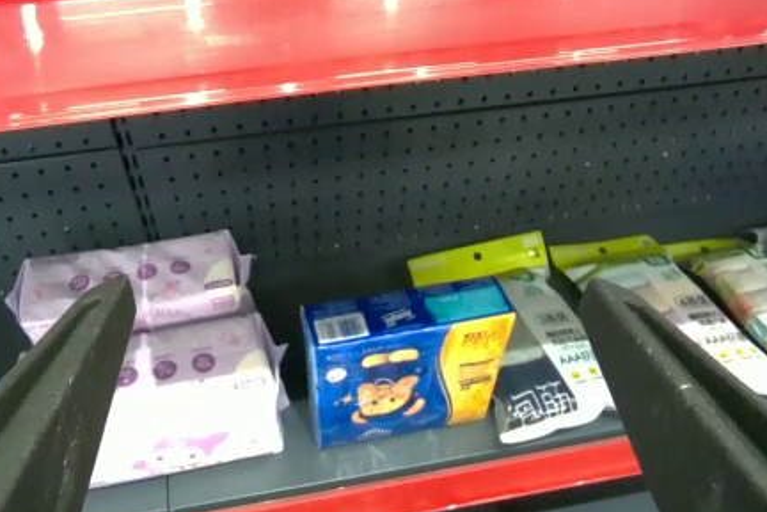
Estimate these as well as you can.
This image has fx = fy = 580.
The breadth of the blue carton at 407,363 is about 16 cm.
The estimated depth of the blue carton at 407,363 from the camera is 46 cm.
